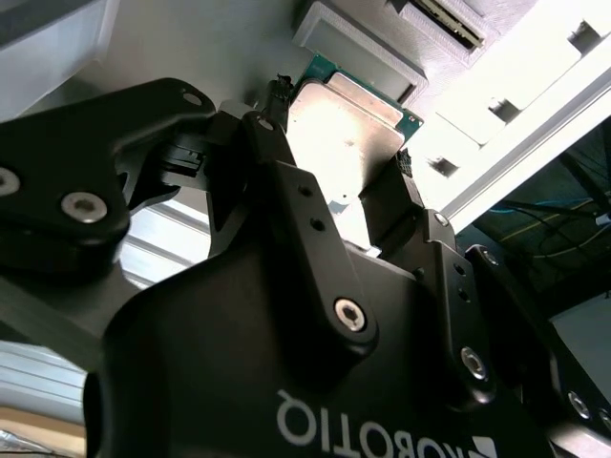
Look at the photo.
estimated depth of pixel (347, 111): 141 mm
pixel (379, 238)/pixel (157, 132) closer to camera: Pixel (157, 132)
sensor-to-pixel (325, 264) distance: 76 mm
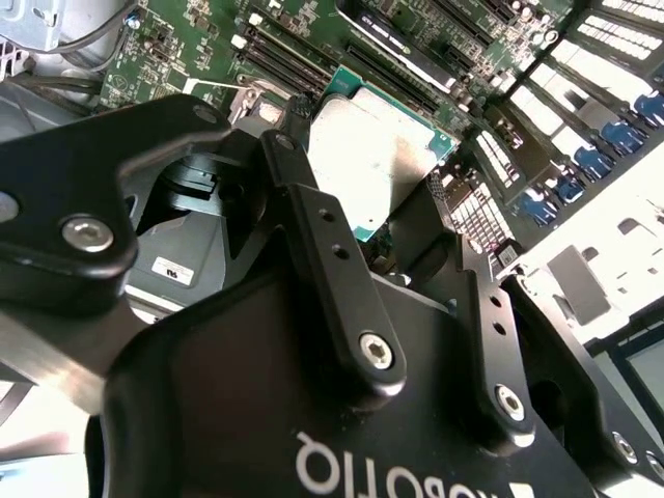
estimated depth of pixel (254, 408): 61 mm
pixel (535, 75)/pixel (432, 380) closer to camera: Pixel (432, 380)
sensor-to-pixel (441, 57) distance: 323 mm
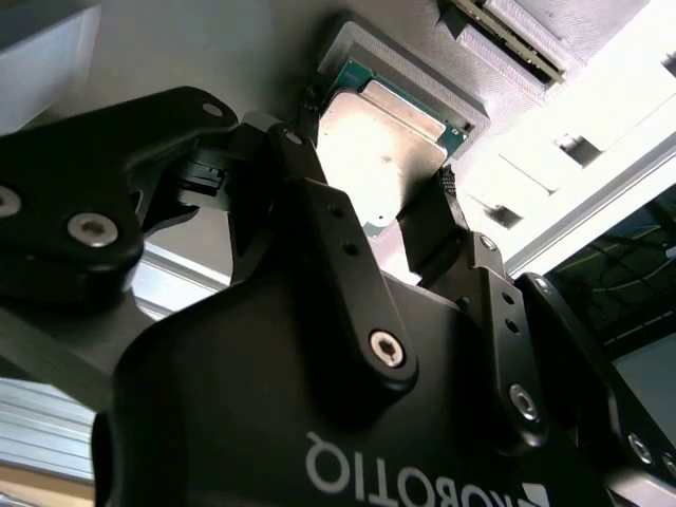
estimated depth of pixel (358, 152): 147 mm
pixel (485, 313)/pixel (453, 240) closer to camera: Pixel (485, 313)
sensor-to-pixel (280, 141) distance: 113 mm
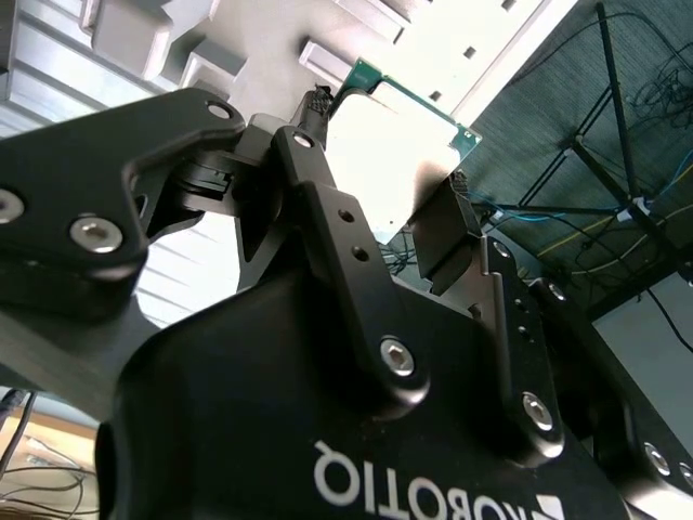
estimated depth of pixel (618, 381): 106 mm
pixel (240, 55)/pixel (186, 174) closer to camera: Pixel (186, 174)
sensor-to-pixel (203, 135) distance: 98 mm
